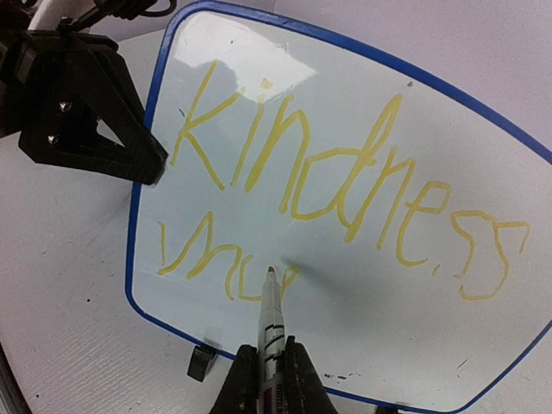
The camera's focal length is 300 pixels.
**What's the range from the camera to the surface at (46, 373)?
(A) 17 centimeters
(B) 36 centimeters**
A

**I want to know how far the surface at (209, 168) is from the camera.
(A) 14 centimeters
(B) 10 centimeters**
A

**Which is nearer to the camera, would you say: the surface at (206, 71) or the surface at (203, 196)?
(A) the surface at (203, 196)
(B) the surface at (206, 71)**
B

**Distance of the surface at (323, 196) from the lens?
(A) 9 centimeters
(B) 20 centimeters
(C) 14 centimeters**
C

